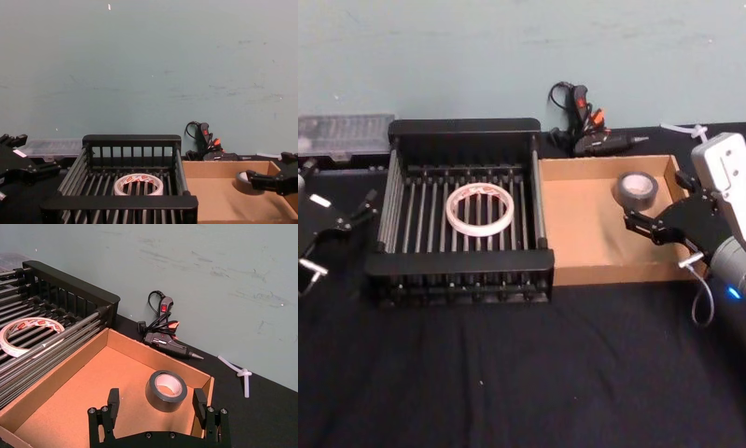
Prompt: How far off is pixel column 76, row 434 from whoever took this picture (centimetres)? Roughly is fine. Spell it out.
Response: twenty-one centimetres

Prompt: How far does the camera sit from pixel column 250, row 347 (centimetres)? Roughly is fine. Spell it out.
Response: thirty-six centimetres

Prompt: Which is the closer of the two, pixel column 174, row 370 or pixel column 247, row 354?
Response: pixel column 174, row 370

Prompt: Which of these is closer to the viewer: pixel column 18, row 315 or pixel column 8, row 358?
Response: pixel column 8, row 358

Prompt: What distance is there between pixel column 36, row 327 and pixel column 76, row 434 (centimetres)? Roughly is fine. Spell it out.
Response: twenty-one centimetres

